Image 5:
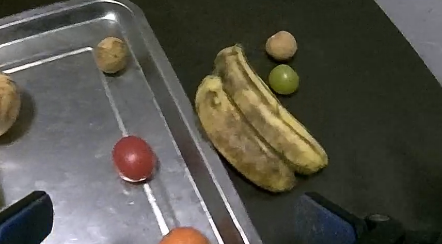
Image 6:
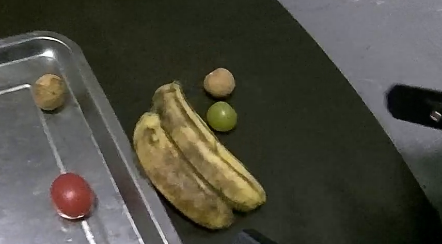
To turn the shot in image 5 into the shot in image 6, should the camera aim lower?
no
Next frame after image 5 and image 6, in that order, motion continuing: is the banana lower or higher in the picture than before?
lower
